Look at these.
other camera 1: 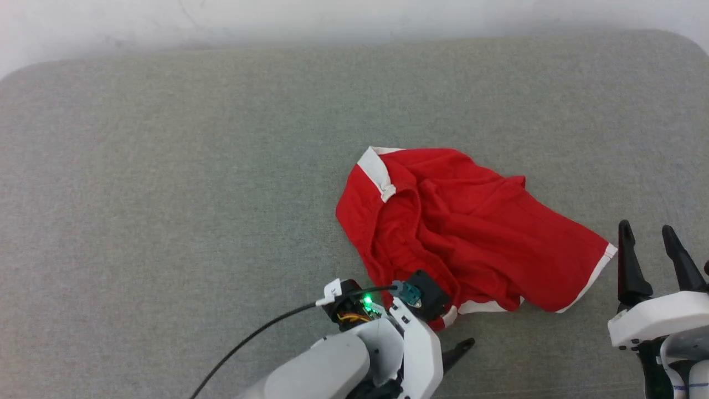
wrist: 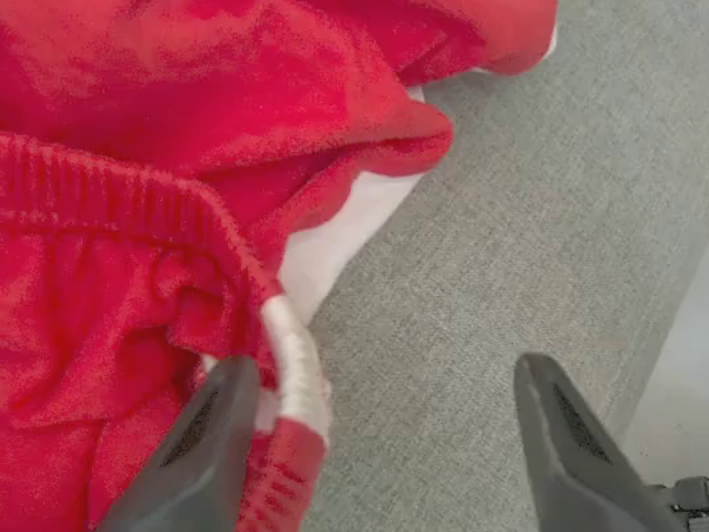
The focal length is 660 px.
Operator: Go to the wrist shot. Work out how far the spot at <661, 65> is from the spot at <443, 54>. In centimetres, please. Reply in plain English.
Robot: About 10.1 cm.
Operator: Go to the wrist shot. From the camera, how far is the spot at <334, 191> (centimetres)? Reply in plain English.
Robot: I'd say 15.3 cm.
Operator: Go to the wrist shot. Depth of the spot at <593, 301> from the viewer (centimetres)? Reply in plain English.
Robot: Estimated at 18.2 cm.
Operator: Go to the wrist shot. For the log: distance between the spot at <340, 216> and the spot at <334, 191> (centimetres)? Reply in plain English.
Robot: Approximately 0.8 cm.
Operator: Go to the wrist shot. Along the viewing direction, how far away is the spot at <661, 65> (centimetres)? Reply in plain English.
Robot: 22.1 cm or so.
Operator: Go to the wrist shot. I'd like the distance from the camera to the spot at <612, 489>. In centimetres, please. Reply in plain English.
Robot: Roughly 7.3 cm from the viewpoint.
